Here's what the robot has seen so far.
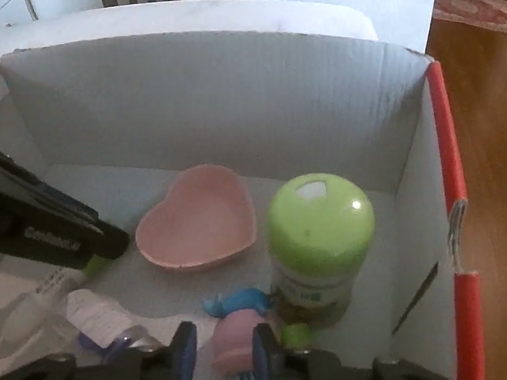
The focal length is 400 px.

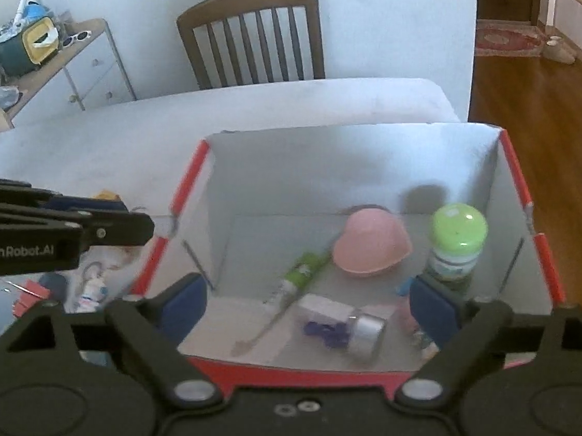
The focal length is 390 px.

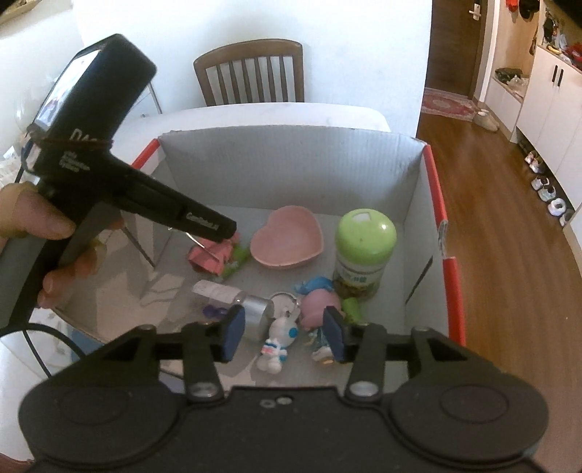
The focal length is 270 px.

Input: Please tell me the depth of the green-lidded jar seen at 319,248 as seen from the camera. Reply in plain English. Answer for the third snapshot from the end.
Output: Measured from the camera, the green-lidded jar seen at 319,248 is 14.9 cm away.
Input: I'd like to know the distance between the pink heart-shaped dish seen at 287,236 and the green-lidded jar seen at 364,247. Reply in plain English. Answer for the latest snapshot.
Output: The distance from the pink heart-shaped dish seen at 287,236 to the green-lidded jar seen at 364,247 is 10.1 cm.
